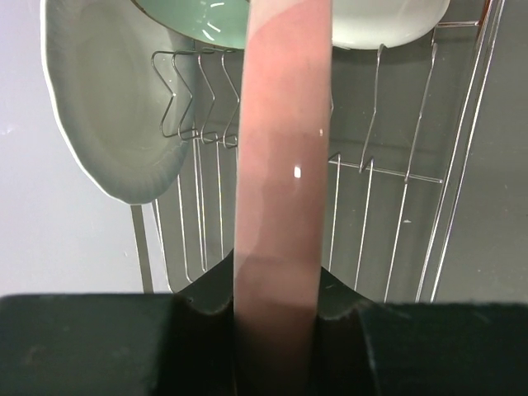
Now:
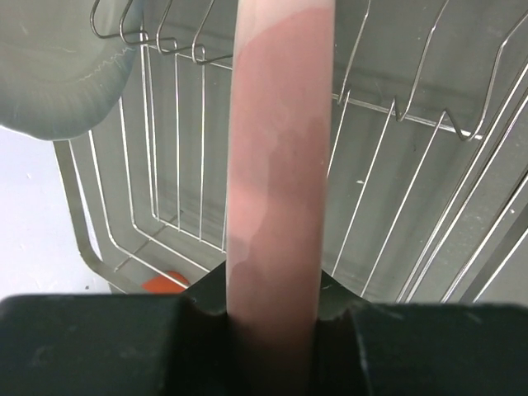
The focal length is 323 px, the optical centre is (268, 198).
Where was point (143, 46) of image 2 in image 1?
[195, 139]
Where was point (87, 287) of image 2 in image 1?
hidden
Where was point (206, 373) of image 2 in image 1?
on the gripper
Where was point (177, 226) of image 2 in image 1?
hidden
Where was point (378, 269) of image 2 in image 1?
hidden
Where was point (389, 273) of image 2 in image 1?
hidden
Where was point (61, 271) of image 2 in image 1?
hidden
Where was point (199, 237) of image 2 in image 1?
hidden
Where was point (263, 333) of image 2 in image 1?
on the gripper
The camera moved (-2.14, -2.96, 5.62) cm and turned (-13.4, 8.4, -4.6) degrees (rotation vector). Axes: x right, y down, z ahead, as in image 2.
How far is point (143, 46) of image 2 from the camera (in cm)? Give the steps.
Same point in image 1: (195, 139)
Lens distortion: small
With the camera's turn undone = (195, 139) rotated by (13.4, -8.4, 4.6) degrees = (144, 42)
Parallax in y = 42 - 46 = -4 px, too small to triangulate
Depth ≈ 31.1 cm
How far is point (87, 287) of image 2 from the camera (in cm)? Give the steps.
Same point in image 1: hidden, so can't triangulate
Depth ≈ 55.4 cm
